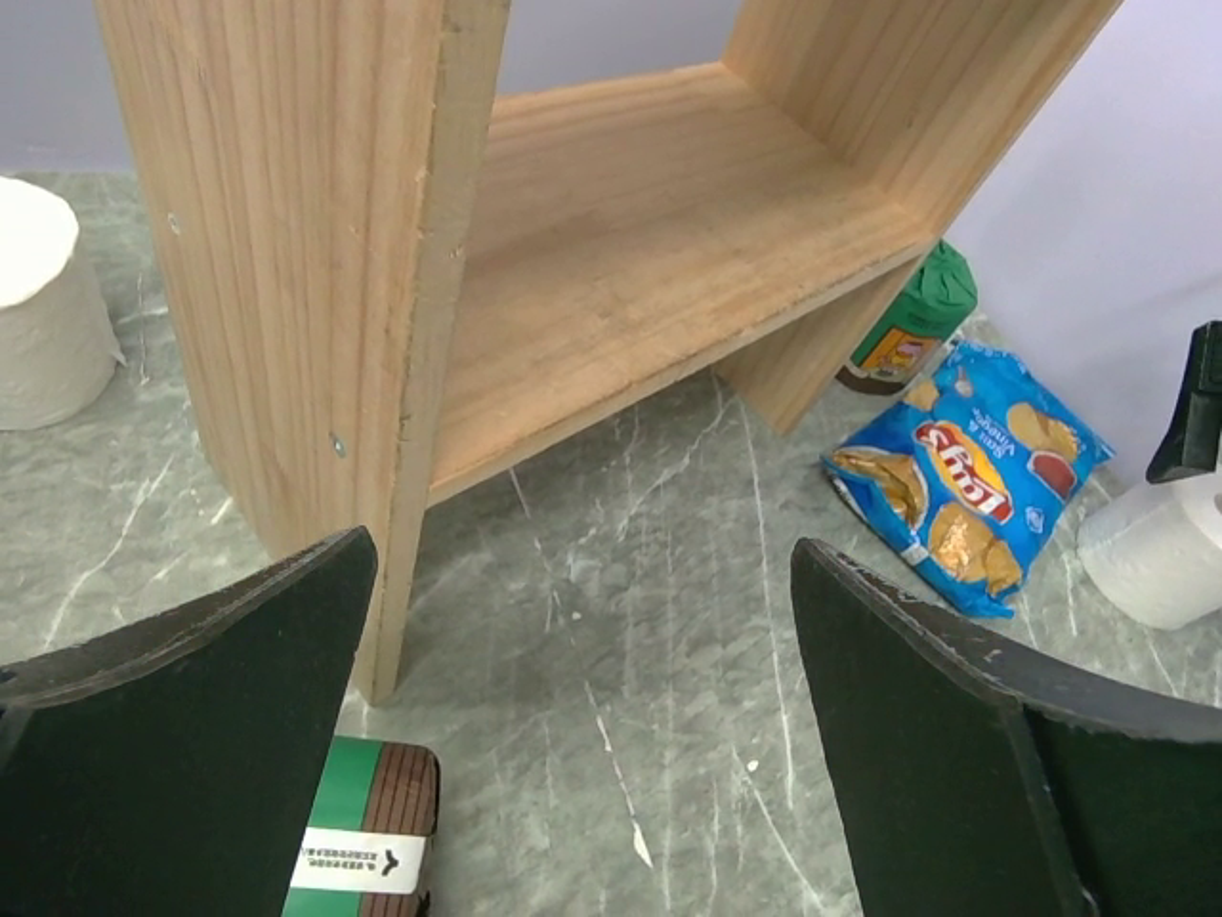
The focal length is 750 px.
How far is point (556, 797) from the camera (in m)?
0.42
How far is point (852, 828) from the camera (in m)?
0.11
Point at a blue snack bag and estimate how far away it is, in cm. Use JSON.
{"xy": [965, 472], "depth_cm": 62.9}
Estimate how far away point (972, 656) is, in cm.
8.6
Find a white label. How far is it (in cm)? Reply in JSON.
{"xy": [337, 860], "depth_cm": 27.6}
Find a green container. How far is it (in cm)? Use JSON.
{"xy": [936, 300], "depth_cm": 61.2}
